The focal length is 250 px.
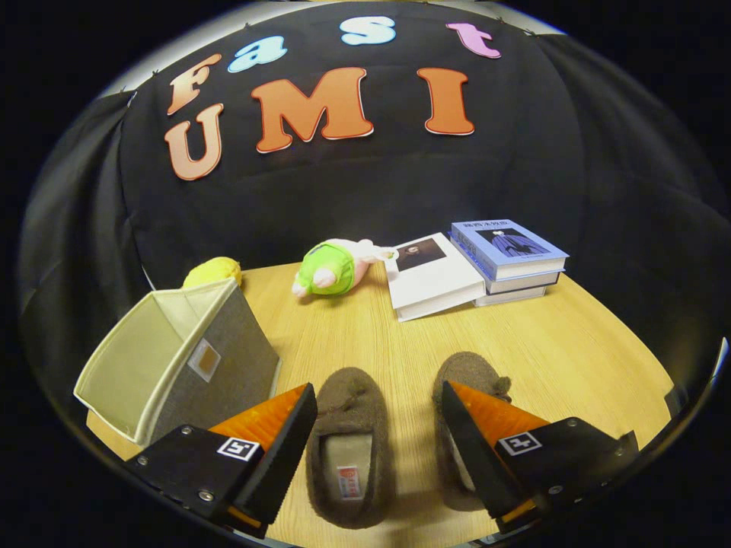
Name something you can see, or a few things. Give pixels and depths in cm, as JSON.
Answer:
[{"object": "yellow plush", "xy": [212, 270], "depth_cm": 52.0}, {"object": "wooden worktop", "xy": [569, 358], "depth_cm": 25.2}, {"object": "white book", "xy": [432, 278], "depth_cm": 43.8}, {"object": "grey fabric storage box", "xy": [188, 358], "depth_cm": 16.5}, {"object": "green plush toy", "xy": [333, 267], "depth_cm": 45.2}]

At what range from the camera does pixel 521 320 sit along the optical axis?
0.36 metres

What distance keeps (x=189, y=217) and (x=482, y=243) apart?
93.5 centimetres

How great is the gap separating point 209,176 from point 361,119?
0.53 meters

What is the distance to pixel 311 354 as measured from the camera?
0.36 metres

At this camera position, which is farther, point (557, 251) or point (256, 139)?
point (256, 139)

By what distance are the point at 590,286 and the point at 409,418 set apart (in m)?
1.01

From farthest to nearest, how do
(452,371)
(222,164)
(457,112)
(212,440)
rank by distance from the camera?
1. (222,164)
2. (457,112)
3. (452,371)
4. (212,440)

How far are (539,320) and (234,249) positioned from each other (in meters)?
0.91

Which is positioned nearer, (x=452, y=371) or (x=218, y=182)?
(x=452, y=371)

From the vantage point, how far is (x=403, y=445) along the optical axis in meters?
0.20

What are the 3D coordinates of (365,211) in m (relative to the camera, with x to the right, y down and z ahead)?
(0.000, -0.215, 0.731)

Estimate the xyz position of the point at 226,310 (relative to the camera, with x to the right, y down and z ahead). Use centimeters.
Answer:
(-15.2, 4.3, 24.0)

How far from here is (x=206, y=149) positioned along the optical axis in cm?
61.5

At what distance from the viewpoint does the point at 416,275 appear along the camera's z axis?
1.533 feet

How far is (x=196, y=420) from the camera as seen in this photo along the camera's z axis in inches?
5.61

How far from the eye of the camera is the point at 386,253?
18.15 inches

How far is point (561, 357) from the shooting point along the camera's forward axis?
25.9cm
